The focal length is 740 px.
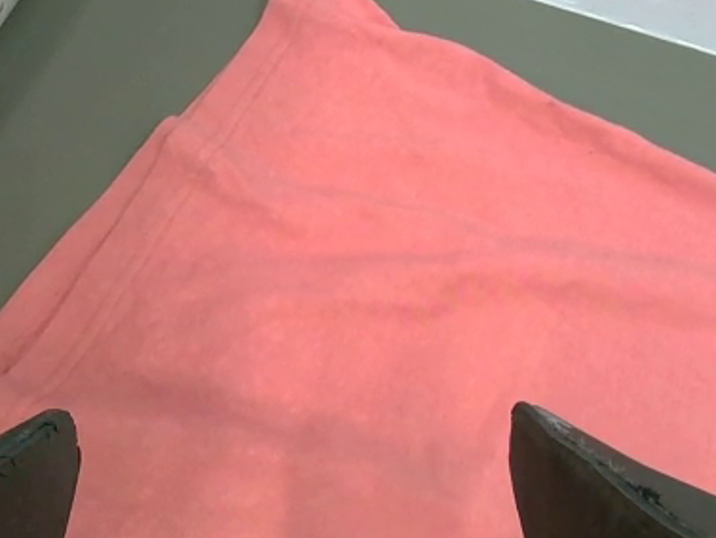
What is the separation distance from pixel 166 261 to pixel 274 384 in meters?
0.072

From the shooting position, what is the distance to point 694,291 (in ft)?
1.223

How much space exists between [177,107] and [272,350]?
131mm

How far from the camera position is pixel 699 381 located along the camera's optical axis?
1.161 feet

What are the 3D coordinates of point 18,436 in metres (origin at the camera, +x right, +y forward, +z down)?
(-0.058, 0.119, 0.028)

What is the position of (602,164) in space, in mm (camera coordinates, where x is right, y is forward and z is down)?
(124, 397, -52)

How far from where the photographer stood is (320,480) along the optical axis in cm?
29.1

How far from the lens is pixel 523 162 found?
387 millimetres

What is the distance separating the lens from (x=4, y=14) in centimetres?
34.6

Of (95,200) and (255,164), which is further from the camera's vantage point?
(255,164)

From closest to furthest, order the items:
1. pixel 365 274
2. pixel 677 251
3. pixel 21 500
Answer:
pixel 21 500, pixel 365 274, pixel 677 251

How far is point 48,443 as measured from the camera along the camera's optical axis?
12.5 centimetres

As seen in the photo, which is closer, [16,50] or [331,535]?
[331,535]

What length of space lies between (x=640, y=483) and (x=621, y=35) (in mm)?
392

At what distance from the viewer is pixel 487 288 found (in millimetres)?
348

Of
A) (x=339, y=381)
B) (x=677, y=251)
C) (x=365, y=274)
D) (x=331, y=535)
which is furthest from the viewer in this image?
(x=677, y=251)

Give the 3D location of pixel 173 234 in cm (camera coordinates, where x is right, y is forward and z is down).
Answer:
(-8.2, 32.5, -1.5)

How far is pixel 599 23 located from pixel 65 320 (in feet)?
1.098

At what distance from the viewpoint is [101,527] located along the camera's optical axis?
0.867 feet

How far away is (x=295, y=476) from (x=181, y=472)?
4.5 centimetres

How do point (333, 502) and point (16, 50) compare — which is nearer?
point (333, 502)

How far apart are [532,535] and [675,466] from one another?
0.228 m

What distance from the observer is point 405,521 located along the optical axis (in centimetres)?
29.2
